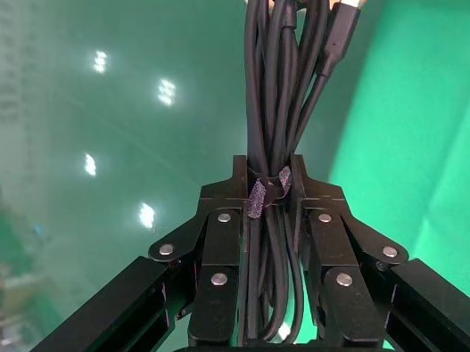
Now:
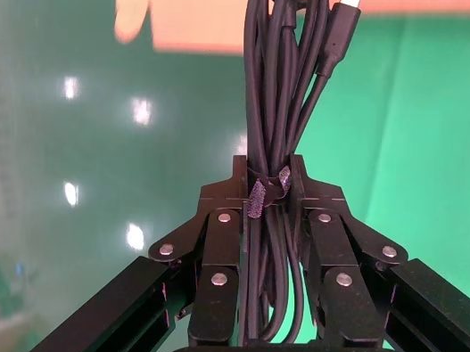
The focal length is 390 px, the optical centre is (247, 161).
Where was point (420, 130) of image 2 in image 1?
out of view
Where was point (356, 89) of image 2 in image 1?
[444, 63]
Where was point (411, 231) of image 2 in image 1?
out of view
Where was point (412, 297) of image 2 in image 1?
on the gripper
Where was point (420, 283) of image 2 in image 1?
on the gripper
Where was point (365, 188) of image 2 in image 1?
[440, 159]
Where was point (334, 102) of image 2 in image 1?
[420, 75]
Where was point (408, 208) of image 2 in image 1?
out of view
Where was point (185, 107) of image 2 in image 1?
hidden
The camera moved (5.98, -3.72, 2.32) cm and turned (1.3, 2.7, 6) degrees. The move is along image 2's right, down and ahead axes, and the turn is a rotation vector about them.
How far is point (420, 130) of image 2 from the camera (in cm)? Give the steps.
In image 1: out of view, so can't triangulate
Depth by eye: about 32.5 cm
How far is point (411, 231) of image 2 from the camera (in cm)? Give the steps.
In image 1: out of view, so can't triangulate
Depth by eye: about 34.6 cm
